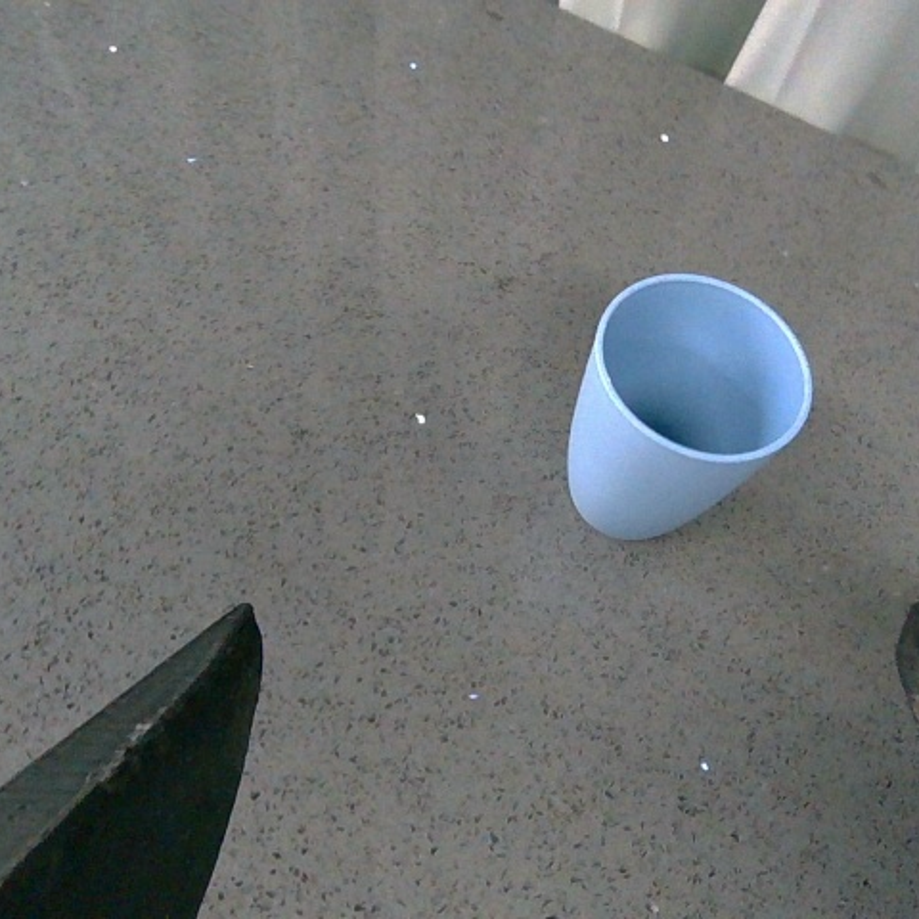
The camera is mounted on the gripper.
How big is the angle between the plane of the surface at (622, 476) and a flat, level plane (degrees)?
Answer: 81°
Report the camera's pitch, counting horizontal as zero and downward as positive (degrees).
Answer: 59°
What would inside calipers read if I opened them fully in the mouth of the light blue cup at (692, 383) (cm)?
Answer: 7.5 centimeters
